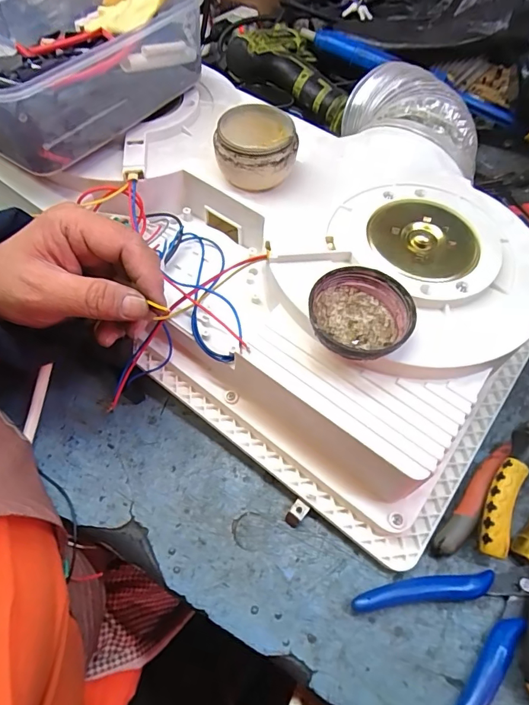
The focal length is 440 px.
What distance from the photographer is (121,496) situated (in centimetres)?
32.5

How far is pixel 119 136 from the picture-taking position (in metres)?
0.36

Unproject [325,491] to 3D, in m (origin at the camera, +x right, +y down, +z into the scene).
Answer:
(0.042, 0.097, 0.311)

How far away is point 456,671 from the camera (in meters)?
0.27

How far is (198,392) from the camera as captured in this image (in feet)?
1.13

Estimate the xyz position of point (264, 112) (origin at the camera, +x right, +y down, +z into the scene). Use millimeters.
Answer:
(0, -189, 338)

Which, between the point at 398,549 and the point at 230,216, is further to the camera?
the point at 230,216

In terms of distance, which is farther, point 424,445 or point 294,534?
point 294,534

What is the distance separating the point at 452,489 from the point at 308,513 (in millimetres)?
104

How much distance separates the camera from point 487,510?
0.968 feet

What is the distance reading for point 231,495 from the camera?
32.6 cm

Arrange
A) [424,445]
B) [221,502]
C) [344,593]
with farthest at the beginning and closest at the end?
[221,502]
[344,593]
[424,445]

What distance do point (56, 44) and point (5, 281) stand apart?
0.779ft

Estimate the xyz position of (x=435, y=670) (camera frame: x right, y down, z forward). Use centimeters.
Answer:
(10.0, 18.8, 26.7)

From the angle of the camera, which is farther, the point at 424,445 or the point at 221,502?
the point at 221,502

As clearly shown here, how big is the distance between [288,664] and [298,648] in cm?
1.0

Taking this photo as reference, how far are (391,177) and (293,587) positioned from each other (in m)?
0.32

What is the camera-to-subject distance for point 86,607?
34.2 cm

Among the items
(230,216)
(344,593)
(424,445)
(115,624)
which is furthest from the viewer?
(115,624)

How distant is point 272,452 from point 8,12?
2.442ft

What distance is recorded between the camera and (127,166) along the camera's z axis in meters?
0.34

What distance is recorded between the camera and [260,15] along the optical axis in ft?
1.86

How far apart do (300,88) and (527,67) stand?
0.790 ft
